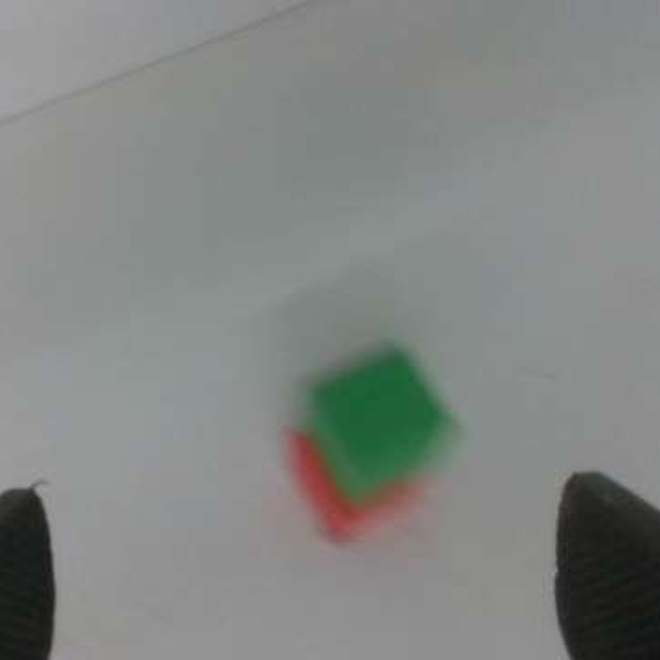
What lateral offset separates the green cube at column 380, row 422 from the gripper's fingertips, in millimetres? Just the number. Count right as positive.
42
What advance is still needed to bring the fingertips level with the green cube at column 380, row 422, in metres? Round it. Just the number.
0.22
